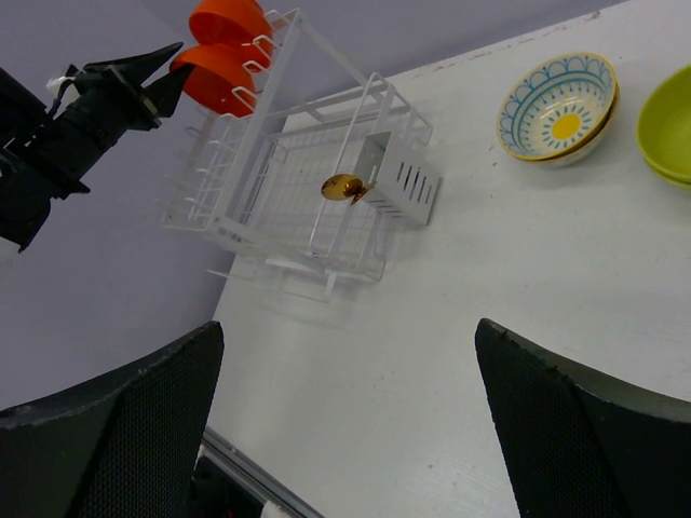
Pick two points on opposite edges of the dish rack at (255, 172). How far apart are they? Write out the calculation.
Actual size: about 36.8 cm
Opposite edges: (250, 260), (361, 73)
Apparent size = sqrt((361 - 250)^2 + (260 - 73)^2) = 217 px
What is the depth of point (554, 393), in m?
0.090
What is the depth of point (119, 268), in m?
0.801
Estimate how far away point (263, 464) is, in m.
0.644
